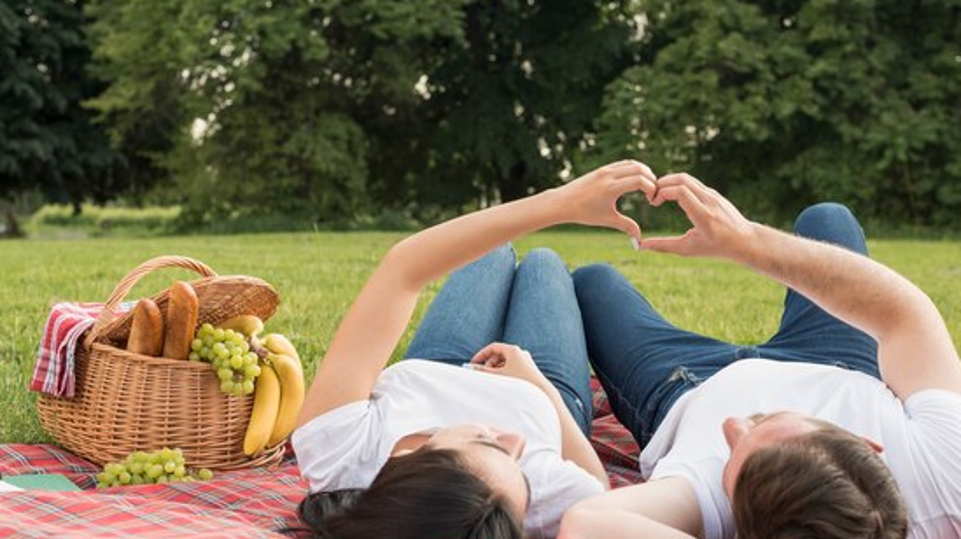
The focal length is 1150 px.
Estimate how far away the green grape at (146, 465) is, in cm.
331.8
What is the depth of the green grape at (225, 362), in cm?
359.6
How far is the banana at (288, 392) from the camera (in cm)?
375.6
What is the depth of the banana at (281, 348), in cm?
385.5
